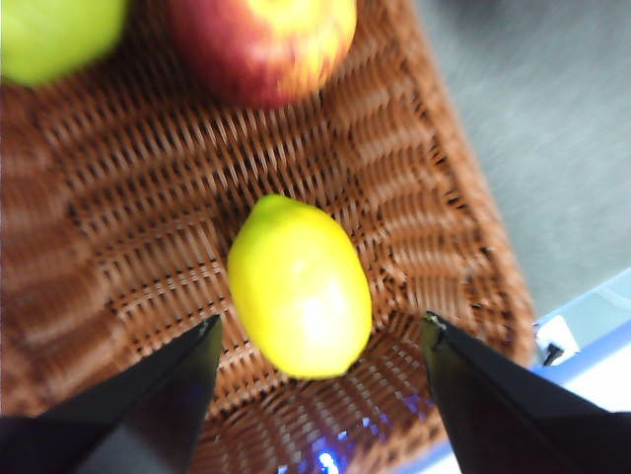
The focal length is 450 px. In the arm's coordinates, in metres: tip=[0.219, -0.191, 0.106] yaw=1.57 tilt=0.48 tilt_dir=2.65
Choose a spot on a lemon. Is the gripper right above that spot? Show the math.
Lemon: at (300, 285)
Going straight down, the gripper lands at: (296, 313)
Offset right in the image: about 0.001 m
Offset up in the image: about 0.011 m
Image right, in the arm's axes = (cos(yaw), sin(yaw)) = (cos(1.57), sin(1.57)) = (0.001, 1.000)
Image up, in the arm's axes = (-sin(yaw), cos(yaw)) = (-1.000, 0.001)
Move = offset right * image right + offset up * image up = 0.001 * (0.001, 1.000) + 0.011 * (-1.000, 0.001) = (-0.011, 0.001) m
Target = tip + move = (0.219, -0.191) + (-0.011, 0.001) = (0.208, -0.190) m
Length of the move = sqrt((-0.011)^2 + 0.001^2) = 0.011 m
Lined up (within 0.02 m)? 0.011 < 0.02, so yes
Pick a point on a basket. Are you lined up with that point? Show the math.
Basket: at (413, 198)
Going straight down, the gripper lands at: (296, 313)
Offset right in the image: about 0.060 m
Offset up in the image: about 0.050 m
Image right, in the arm's axes = (cos(yaw), sin(yaw)) = (cos(1.57), sin(1.57)) = (0.001, 1.000)
Image up, in the arm's axes = (-sin(yaw), cos(yaw)) = (-1.000, 0.001)
Move = offset right * image right + offset up * image up = 0.060 * (0.001, 1.000) + 0.050 * (-1.000, 0.001) = (-0.050, 0.060) m
Target = tip + move = (0.219, -0.191) + (-0.050, 0.060) = (0.169, -0.131) m
Length of the move = sqrt((-0.050)^2 + 0.060^2) = 0.078 m
Lined up (within 0.02 m)? 0.078 >= 0.02, so no
